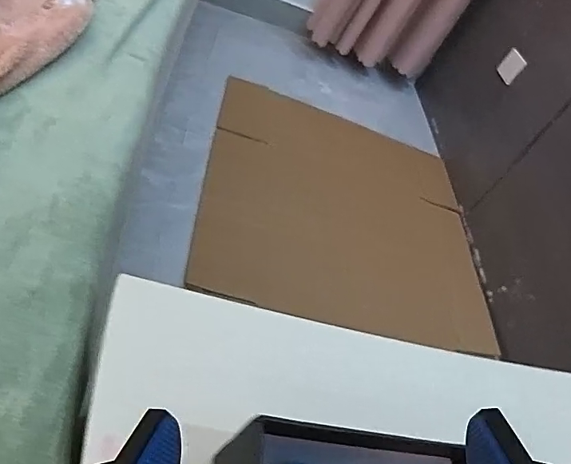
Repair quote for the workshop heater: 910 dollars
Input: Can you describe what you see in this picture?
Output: A flattened cardboard box lies on a grey floor between a green-covered surface and a dark wall, with a white surface and a black-edged object in the foreground.
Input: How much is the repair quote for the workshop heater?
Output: 910 dollars
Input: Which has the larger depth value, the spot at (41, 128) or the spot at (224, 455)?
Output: The spot at (41, 128) sits farther back.
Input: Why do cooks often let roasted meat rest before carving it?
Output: Resting helps the meat hold on to more of its juices when it is cut.
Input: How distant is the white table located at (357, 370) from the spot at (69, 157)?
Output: ~21.9 cm
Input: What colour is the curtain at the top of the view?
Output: Dusty pink
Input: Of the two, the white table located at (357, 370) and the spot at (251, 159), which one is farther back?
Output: It's the spot at (251, 159).
